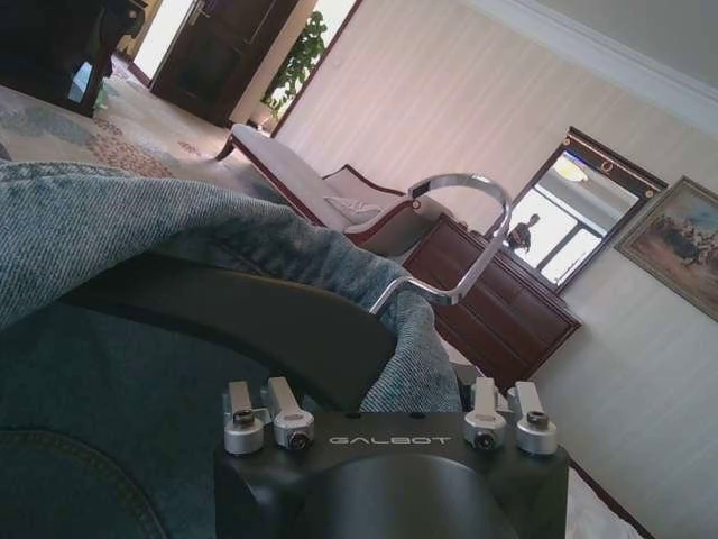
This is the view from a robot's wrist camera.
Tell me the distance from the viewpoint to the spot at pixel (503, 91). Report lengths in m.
3.31 m
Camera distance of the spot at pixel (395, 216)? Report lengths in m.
2.95 m
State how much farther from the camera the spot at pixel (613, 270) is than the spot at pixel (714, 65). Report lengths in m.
0.48 m
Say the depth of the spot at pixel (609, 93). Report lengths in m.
2.97 m
